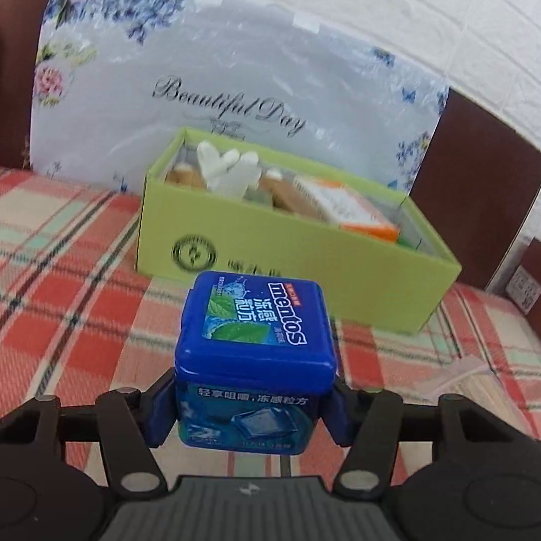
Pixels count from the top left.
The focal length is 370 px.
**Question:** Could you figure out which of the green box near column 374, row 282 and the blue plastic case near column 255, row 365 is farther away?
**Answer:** The green box, I'd say.

